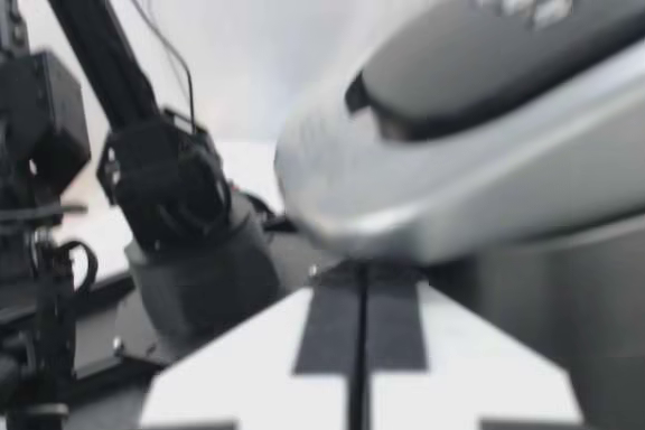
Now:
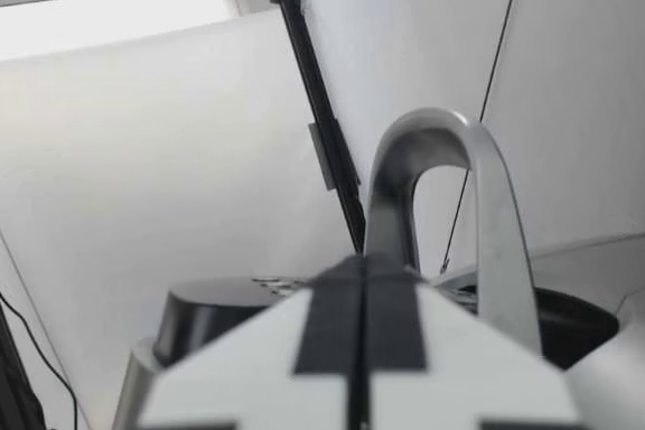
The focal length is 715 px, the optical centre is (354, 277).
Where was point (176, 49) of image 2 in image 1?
out of view
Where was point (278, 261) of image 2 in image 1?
out of view
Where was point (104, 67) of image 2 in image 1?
out of view
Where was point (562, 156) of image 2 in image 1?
out of view
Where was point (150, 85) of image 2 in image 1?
out of view
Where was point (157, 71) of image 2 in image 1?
out of view
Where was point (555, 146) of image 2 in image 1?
out of view
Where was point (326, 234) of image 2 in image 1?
out of view
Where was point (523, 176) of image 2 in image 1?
out of view
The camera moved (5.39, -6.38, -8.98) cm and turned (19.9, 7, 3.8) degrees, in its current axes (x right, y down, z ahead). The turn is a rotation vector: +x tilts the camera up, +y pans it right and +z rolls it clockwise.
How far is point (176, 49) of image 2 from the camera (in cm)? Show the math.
In image 1: out of view, so can't triangulate
Depth by eye ~ 91.8 cm
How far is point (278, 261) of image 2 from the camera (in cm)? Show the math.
In image 1: out of view, so can't triangulate
Depth by eye ~ 96.2 cm
